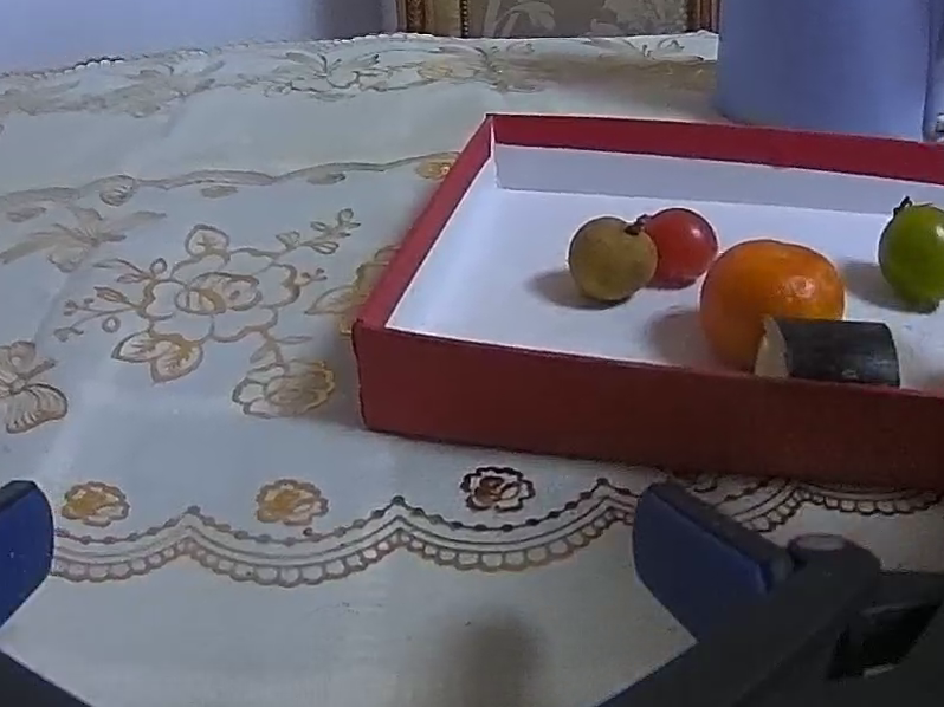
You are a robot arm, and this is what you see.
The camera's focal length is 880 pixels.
Question: From the camera's view, to catch the brownish fruit seen at (608, 255) before it topples sideways into the blue kettle, put the support on its left or right side?
(a) right
(b) left
Answer: a

Question: With image x growing to the right, if the target is the red tomato seen at (687, 245) and the gripper is at the blue kettle, is the error (target x minus gripper x) positive or negative?
(a) negative
(b) positive
Answer: a

